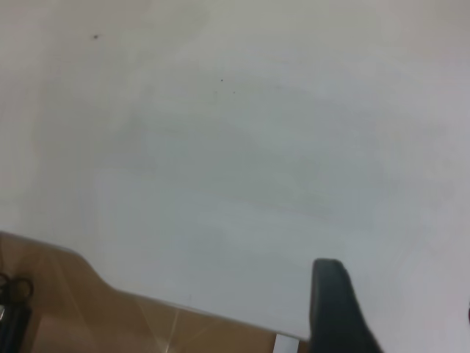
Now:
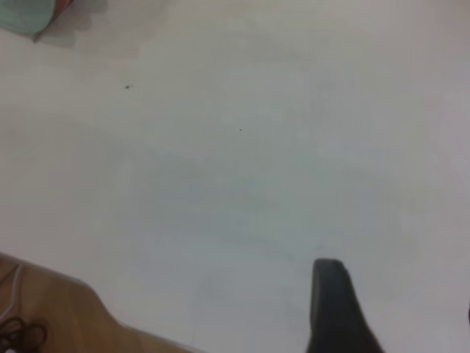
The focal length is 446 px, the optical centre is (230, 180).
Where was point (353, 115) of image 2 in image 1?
[339, 60]
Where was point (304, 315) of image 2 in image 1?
[296, 269]
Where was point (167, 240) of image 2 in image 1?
[155, 202]
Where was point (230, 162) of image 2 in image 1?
[214, 118]
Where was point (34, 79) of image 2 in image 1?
out of view
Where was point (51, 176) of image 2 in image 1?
[25, 141]
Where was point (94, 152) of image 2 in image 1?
[69, 112]
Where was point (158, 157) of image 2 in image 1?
[138, 114]
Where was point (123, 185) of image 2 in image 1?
[103, 147]
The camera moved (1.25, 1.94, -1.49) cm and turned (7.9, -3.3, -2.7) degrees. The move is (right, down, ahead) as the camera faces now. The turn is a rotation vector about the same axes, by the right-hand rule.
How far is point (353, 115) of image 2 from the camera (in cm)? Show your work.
Match in image 1: (339, 60)
Lens distortion: small
Corrected for the turn = (339, 60) rotated by (-7.9, 3.3, 2.7) degrees = (367, 128)
Disparity in x = 367 - 353 = 14 px
Pixels from centre = 367 - 230 = 137 px
Depth = (focal length * move right - pixels from centre * move ahead) / disparity = (446 * 1.25 - 137 * (-1.49)) / 14 = (557.5 - (-204.13)) / 14 = 761.63 / 14 = 54.4 cm
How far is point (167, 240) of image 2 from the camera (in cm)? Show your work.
Match in image 1: (155, 202)
Lens distortion: small
Corrected for the turn = (155, 202) rotated by (-7.9, 3.3, 2.7) degrees = (178, 261)
Disparity in y = 261 - 240 = 21 px
Pixels from centre = 261 - 180 = 81 px
Depth = (focal length * move down - pixels from centre * move ahead) / disparity = (446 * 1.94 - 81 * (-1.49)) / 21 = (865.24 - (-120.69)) / 21 = 985.93 / 21 = 46.9 cm
